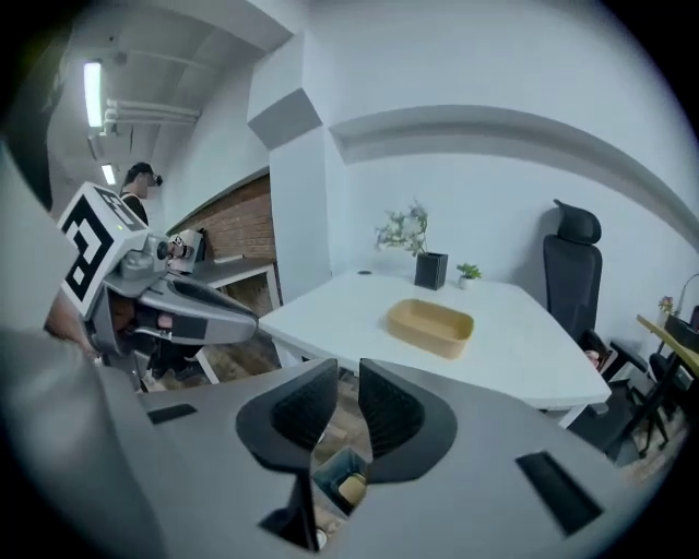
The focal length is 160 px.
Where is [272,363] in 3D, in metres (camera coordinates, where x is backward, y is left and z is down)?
(-1.176, 0.604, 0.688)

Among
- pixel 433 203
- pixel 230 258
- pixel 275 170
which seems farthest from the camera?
pixel 230 258

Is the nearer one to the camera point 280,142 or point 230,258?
point 280,142

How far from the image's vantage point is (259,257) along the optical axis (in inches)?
54.83

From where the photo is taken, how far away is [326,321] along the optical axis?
390 millimetres

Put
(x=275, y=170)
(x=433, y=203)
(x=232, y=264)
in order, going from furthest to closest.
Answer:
(x=232, y=264) > (x=275, y=170) > (x=433, y=203)

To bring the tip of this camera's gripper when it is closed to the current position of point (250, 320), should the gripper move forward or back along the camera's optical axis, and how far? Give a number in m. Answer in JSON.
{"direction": "forward", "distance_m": 0.029}

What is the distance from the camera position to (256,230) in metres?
1.32

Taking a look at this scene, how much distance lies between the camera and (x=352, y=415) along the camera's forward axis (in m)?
0.79

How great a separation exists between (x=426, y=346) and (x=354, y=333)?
148 mm

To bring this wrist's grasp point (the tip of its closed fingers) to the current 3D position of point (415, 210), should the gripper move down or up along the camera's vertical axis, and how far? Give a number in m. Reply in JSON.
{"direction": "up", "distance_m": 0.279}

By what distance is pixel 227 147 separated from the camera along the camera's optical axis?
1.03m

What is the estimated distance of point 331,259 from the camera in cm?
82.3

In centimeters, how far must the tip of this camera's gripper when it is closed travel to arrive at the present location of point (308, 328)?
27.8

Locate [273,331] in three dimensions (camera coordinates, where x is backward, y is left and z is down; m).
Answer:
(-0.366, 0.177, 0.129)

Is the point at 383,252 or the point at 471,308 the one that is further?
the point at 383,252

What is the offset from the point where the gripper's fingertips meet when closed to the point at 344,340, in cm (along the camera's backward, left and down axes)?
(-21.6, -0.1, 7.4)

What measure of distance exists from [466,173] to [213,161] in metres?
2.09

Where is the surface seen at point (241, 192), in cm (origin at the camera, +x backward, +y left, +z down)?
(-128.1, 97.9, -78.8)

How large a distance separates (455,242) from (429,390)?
2.731 feet

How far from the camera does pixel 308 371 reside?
89 mm

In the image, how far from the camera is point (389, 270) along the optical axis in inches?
32.53

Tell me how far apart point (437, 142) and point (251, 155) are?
47.32 inches

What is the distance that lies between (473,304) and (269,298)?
1.56 m

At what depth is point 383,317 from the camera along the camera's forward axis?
1.323ft

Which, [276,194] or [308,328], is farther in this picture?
[276,194]

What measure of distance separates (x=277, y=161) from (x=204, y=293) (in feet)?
3.21
